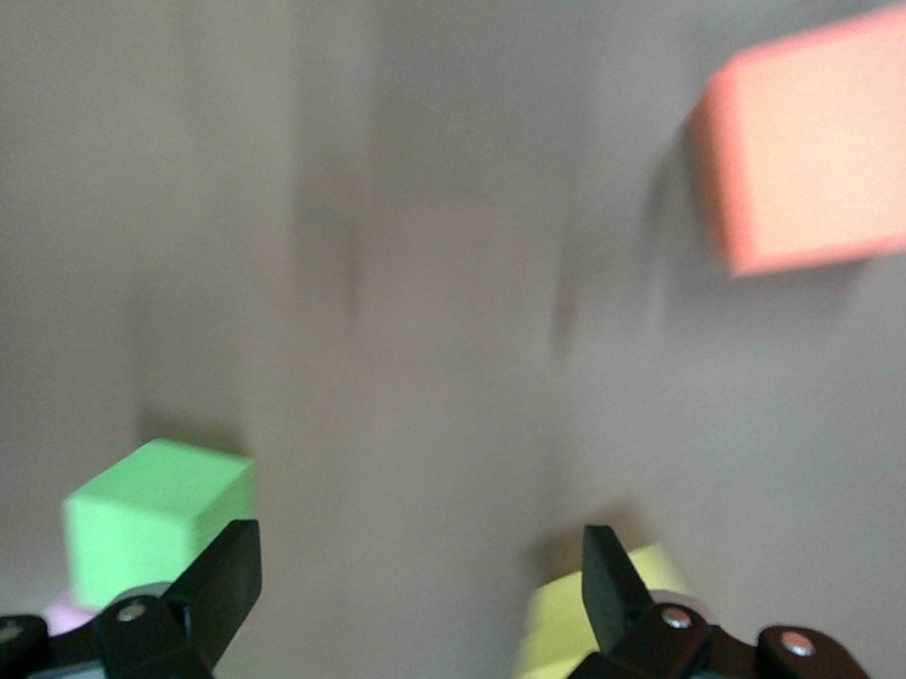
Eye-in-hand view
Would the hand remain short of the green block at x=139, y=522 following a 0.2 m forward move along its axis? Return a boolean. false
Would lining up on the green block at x=139, y=522 mean heading right? Return a boolean. false
Which way must you shift to be aligned with the orange block at x=800, y=120: left or right? right
